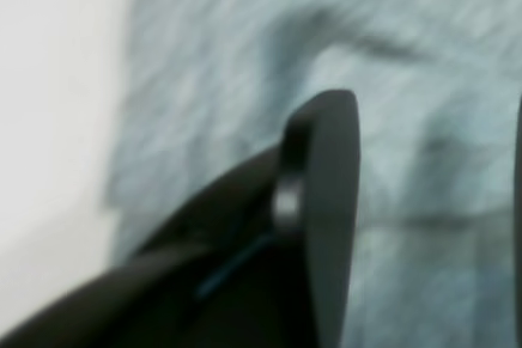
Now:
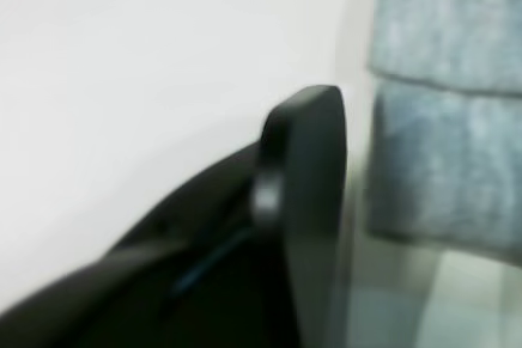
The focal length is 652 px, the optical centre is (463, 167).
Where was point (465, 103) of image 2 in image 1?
hidden
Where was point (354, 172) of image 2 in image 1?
hidden
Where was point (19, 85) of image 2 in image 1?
out of view
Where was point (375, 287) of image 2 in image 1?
out of view
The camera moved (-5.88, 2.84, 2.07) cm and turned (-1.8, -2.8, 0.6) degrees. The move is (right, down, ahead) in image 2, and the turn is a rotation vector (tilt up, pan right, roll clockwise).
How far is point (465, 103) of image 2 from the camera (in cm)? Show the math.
Match in image 1: hidden, so can't triangulate
Depth: about 14.3 cm
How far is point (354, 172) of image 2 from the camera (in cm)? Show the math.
Match in image 1: hidden, so can't triangulate
Depth: about 13.9 cm
